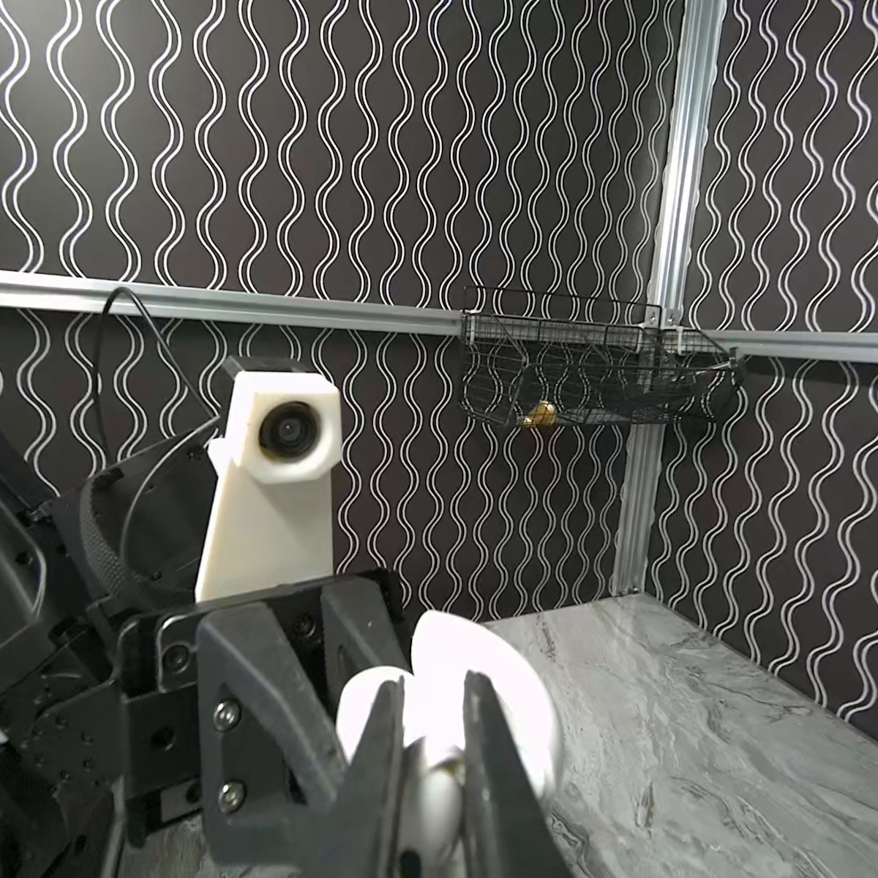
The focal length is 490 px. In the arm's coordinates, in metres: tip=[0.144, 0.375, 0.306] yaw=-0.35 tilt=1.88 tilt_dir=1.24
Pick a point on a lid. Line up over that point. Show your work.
Lid: pixel (514, 685)
Where the gripper would land: below the image
Offset right in the image ≈ 0.019 m
Offset up in the image ≈ 0.009 m
Image right, in the arm's axes = (cos(yaw), sin(yaw)) = (cos(-0.35), sin(-0.35)) = (0.939, -0.343)
Image up, in the arm's axes = (-sin(yaw), cos(yaw)) = (0.343, 0.939)
Move = offset right × image right + offset up × image up = 0.019 × (0.939, -0.343) + 0.009 × (0.343, 0.939) = (0.021, 0.002) m
Target = tip + move = (0.144, 0.375) + (0.021, 0.002) = (0.165, 0.377) m
Distance to move = √(0.021² + 0.002²) = 0.021 m
Lined up to begin with (within 0.02 m)? 0.021 ≥ 0.02, so no
